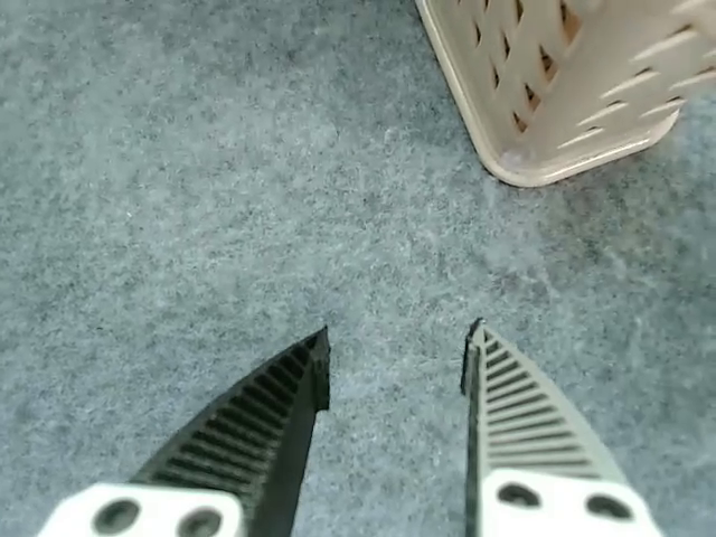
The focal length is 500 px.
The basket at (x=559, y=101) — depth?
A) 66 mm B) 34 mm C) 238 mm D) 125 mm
D
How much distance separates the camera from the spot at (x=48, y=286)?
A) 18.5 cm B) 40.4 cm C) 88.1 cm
A
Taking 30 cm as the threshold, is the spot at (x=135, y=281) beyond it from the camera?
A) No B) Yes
A
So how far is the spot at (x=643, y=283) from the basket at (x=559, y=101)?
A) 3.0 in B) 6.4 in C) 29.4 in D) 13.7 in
A
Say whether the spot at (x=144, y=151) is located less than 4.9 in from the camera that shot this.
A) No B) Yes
A
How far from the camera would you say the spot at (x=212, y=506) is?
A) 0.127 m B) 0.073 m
B
